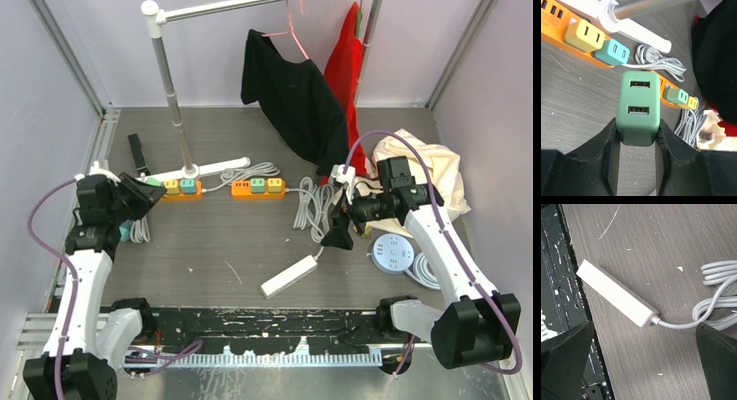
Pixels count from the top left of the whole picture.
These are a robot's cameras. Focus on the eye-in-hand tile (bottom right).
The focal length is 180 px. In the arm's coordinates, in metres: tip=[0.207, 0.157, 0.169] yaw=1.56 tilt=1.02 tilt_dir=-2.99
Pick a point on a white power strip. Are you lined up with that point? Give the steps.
White power strip: pixel (616, 298)
Going straight down, the gripper lands at: (665, 325)
Offset right in the image: about -0.075 m
Offset up in the image: about 0.044 m
Image right, in the arm's axes = (cos(yaw), sin(yaw)) = (cos(1.56), sin(1.56)) = (0.011, 1.000)
Image up, in the arm's axes = (-sin(yaw), cos(yaw)) = (-1.000, 0.011)
Move = offset right * image right + offset up * image up = -0.075 * (0.011, 1.000) + 0.044 * (-1.000, 0.011) = (-0.045, -0.075) m
New position = tip + move = (0.207, 0.157) + (-0.045, -0.075) = (0.162, 0.082) m
Length of the move = sqrt((-0.045)^2 + (-0.075)^2) = 0.087 m
Lined up (within 0.02 m)? 0.087 >= 0.02, so no
